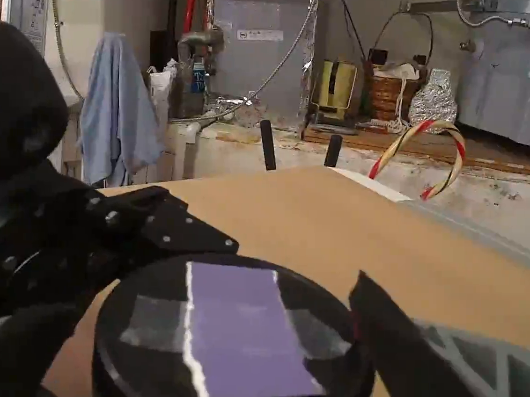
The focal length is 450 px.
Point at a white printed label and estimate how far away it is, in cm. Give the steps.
Location: (241, 33)
Opposite edges: (236, 34), (283, 35)
Size in the image = √((283 - 236)² + (35 - 34)²) = 47 px
Actual size ≈ 15.2 cm
Depth = focal length × actual size / size in the image = 450 × 15.2 / 47 = 145.5 cm
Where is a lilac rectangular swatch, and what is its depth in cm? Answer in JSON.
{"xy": [241, 352], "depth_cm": 10.7}
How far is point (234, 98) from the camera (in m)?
1.54
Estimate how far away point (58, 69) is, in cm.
148.0
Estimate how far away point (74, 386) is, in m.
0.19
